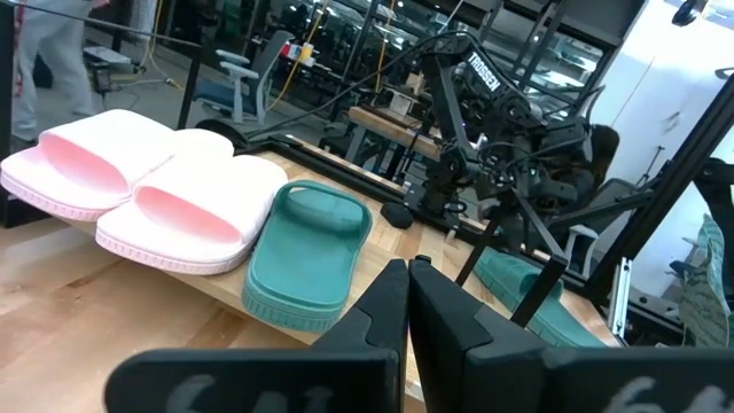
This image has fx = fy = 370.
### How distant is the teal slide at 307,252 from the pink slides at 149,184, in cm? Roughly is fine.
They're about 14 cm apart.

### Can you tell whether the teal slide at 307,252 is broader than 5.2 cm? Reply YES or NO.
YES

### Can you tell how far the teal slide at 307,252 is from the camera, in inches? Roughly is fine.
It's about 12 in away.

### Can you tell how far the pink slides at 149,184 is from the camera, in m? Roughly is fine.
Close to 0.30 m.

